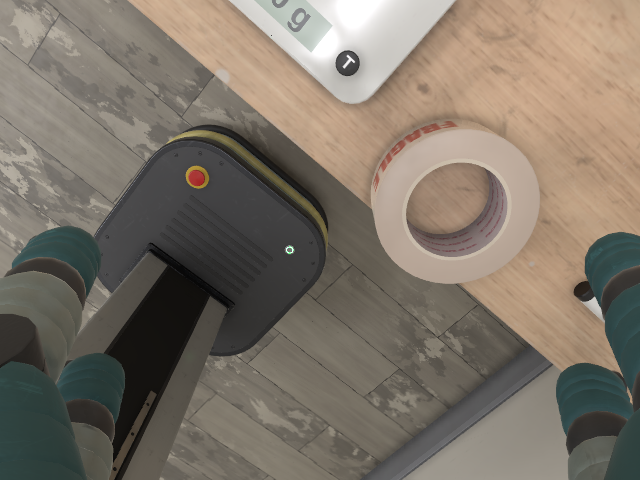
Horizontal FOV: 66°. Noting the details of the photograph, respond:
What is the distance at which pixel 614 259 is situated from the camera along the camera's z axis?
0.103 metres

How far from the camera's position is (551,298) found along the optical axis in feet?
1.481

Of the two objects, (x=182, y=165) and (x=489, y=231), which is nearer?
(x=489, y=231)

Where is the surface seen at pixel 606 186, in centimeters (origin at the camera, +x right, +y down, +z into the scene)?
(23.9, -4.5, 40.9)

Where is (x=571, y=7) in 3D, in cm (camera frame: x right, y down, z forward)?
(18.4, -17.0, 35.8)

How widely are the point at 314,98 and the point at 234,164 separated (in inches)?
24.30

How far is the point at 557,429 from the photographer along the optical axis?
1.178 m

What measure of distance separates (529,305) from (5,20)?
1263mm

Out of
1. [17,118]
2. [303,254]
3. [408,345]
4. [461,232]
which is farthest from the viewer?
[408,345]

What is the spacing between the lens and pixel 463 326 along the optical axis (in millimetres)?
1394

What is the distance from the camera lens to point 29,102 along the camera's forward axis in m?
1.189

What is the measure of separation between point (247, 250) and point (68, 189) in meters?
0.567

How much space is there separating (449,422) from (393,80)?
1.323m

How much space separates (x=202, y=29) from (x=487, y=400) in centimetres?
133.3

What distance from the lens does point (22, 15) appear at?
43.85 inches

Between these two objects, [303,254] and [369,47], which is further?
[303,254]

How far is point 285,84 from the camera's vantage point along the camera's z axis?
386 mm

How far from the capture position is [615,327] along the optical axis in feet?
0.291

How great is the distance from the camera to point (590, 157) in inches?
15.74

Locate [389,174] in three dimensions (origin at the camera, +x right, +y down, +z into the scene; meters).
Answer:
(0.051, -0.048, 0.362)

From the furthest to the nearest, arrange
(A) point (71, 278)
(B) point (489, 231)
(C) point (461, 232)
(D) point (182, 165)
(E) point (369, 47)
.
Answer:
(D) point (182, 165) > (C) point (461, 232) > (B) point (489, 231) > (E) point (369, 47) > (A) point (71, 278)

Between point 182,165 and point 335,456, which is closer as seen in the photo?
point 182,165

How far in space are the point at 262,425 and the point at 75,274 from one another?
1.579 meters
